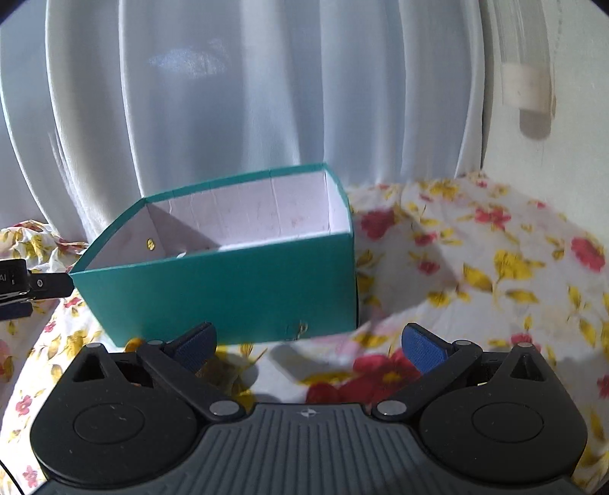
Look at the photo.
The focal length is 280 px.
Compared with pixel x=242, y=366, is pixel x=275, y=64 closer to the camera? Write 1 for yes and 0 for no.
=> 0
Is the gap between the camera and pixel x=239, y=78 smaller than 60 cm? Write 1 for yes and 0 for no.
=> 1
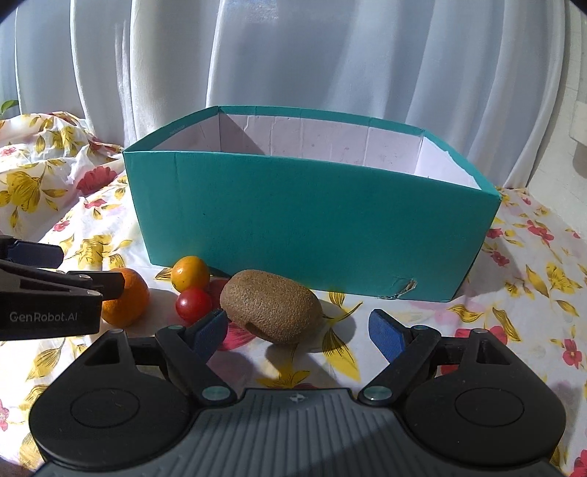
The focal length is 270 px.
Compared with pixel x=303, y=217, is pixel x=212, y=460 closer to the camera? Write 1 for yes and 0 for no.
=> 1
Is the gap between the camera and pixel x=352, y=97 smaller than 20 cm? Write 1 for yes and 0 for no.
=> 0
